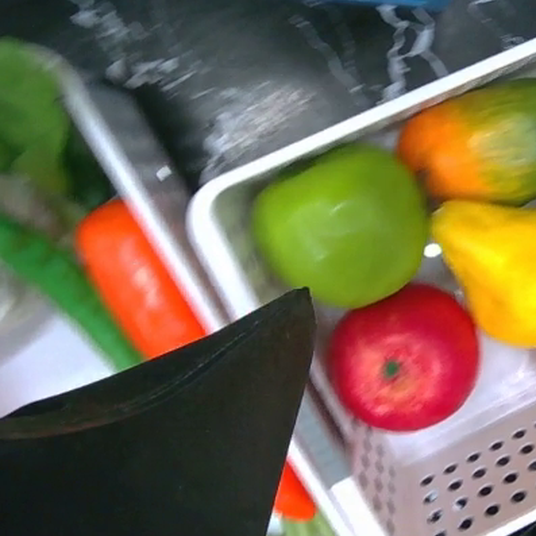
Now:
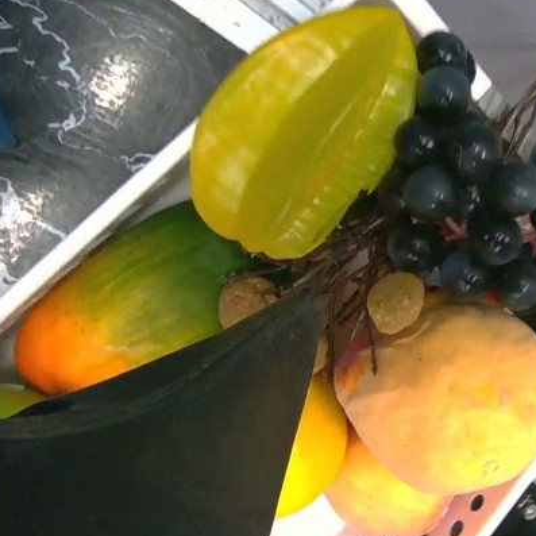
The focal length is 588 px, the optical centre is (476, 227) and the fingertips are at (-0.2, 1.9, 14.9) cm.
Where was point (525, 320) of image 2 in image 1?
out of view
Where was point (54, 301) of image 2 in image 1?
[440, 111]
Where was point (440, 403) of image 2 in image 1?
out of view
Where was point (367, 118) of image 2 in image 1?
out of view
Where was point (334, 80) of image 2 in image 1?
out of view
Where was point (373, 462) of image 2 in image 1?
out of view
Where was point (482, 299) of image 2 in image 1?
out of view
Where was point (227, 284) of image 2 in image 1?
out of view
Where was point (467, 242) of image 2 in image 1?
out of view
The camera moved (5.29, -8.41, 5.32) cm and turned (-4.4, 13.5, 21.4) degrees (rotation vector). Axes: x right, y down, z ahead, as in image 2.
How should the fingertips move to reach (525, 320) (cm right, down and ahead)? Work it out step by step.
In image 1: out of view, so can't triangulate
Estimated depth ≈ 23.9 cm
Right of the camera = (x - centre x) · depth / focal length = (525 - 476) · 23.9 / 588 = 2.0 cm
Down from the camera = (y - centre y) · depth / focal length = (320 - 227) · 23.9 / 588 = 3.8 cm
From the fingertips = (right, down, depth) - fingertips = (2.0, 3.8, 23.9) - (-0.2, 1.9, 14.9) = (2.2, 1.9, 9.0) cm
Would the fingertips close on that exact spot? no
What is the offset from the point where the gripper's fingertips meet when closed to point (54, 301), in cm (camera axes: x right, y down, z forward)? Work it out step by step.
In image 1: (440, 111)
Lens distortion: small
Without the rotation = (440, 111) rotated by (4.4, -13.5, -21.4) degrees = (245, 106)
Shift in y = 106 - 301 = -195 px
Pixels from centre = 106 - 227 = -121 px
Depth = (focal length · move down - pixels from centre · move ahead) / shift = (588 · (-8.41) - (-121) · 5.32) / (-195) = (-4945.08 - (-643.72)) / (-195) = -4301.36 / (-195) = 22.1 cm
Right of the camera ≈ -16.1 cm
Down from the camera ≈ 2.8 cm
From the fingertips = (right, down, depth) - fingertips = (-16.1, 2.8, 22.1) - (-0.2, 1.9, 14.9) = (-15.9, 0.9, 7.2) cm
Would the fingertips close on that exact spot? no
